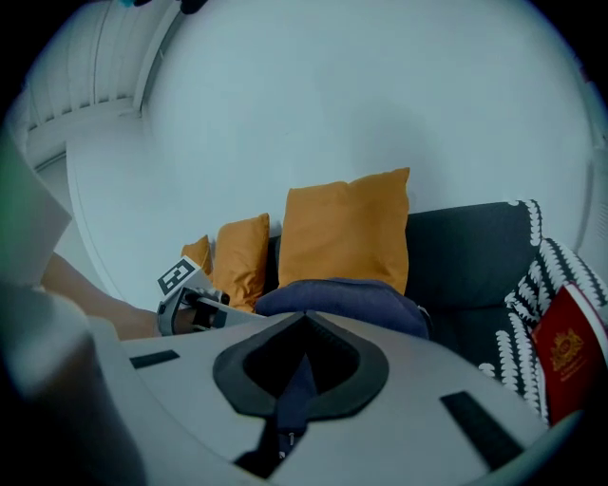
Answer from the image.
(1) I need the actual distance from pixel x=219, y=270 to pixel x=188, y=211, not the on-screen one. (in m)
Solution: around 0.865 m
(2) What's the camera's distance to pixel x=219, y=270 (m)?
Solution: around 0.604 m
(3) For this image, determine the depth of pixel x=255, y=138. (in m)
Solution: around 0.490 m
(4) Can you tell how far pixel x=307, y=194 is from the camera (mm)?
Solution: around 411 mm
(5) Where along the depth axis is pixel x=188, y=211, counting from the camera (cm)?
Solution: around 104.2 cm
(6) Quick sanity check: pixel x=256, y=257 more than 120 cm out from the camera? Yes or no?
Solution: no
